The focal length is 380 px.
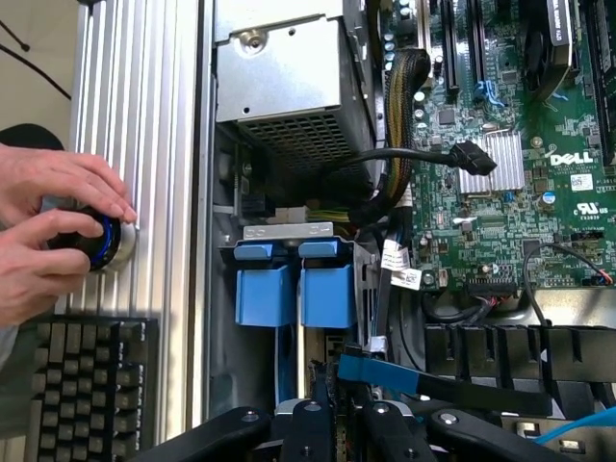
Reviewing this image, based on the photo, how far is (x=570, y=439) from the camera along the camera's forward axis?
0.609 feet

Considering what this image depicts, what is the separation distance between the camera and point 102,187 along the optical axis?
0.358 m

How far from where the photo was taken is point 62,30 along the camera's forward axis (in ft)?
5.535

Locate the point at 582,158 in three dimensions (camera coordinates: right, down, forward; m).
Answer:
(0.200, -0.056, 0.272)

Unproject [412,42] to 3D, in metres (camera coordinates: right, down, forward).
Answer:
(0.087, -0.160, 0.312)

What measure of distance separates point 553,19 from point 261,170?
196mm

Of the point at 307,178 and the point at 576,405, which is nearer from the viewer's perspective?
the point at 576,405

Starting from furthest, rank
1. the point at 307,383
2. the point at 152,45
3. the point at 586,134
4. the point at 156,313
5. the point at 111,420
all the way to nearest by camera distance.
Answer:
the point at 152,45 → the point at 156,313 → the point at 111,420 → the point at 586,134 → the point at 307,383

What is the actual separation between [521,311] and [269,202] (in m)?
0.209

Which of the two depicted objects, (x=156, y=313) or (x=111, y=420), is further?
(x=156, y=313)

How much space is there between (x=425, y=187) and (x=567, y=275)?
4.62 inches

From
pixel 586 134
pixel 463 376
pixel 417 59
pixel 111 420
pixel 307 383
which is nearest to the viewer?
pixel 307 383

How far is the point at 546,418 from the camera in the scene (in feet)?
0.615

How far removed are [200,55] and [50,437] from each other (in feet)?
1.333

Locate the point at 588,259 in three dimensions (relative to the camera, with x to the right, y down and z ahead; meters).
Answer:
(0.197, 0.017, 0.263)

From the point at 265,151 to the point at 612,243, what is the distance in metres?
0.246

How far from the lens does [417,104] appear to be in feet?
1.018

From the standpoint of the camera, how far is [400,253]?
23.9 cm

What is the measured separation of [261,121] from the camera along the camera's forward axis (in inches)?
7.26

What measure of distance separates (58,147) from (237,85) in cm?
114.6

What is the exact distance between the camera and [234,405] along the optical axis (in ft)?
0.669

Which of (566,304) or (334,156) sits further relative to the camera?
(566,304)

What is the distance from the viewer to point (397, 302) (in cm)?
28.0
